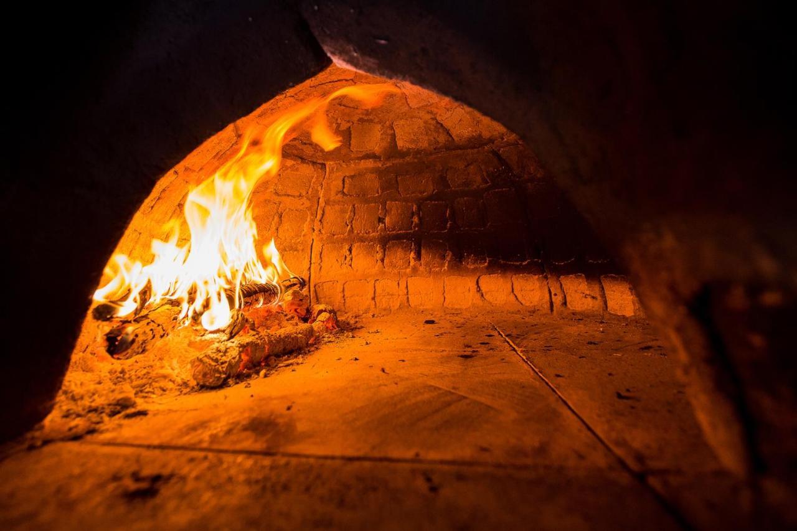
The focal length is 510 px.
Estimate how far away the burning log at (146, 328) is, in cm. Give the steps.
Edges: (105, 349), (177, 318)
Physical size: about 20.1 cm
Size in pixels = sqrt((177 - 105)^2 + (349 - 318)^2) = 78 px
Depth = focal length * physical size / size in pixels = 510 * 20.1 / 78 = 131.4 cm
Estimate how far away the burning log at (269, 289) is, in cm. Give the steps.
Edges: (240, 295), (306, 284)
Physical size: about 21.4 cm
Size in pixels = sqrt((306 - 240)^2 + (295 - 284)^2) = 67 px
Depth = focal length * physical size / size in pixels = 510 * 21.4 / 67 = 162.9 cm
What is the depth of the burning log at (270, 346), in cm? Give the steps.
Edges: (191, 377), (335, 315)
Physical size: about 40.5 cm
Size in pixels = sqrt((335 - 191)^2 + (377 - 315)^2) = 157 px
Depth = focal length * physical size / size in pixels = 510 * 40.5 / 157 = 131.6 cm
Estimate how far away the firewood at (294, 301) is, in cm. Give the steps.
Edges: (296, 289), (296, 316)
Physical size: about 9.3 cm
Size in pixels = 316 - 289 = 27 px
Depth = focal length * physical size / size in pixels = 510 * 9.3 / 27 = 175.7 cm
